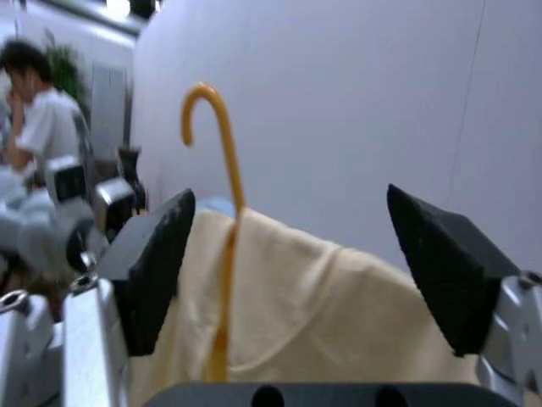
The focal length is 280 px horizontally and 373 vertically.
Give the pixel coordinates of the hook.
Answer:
(229, 147)

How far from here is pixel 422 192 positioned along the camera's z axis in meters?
0.530

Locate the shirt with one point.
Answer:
(339,305)
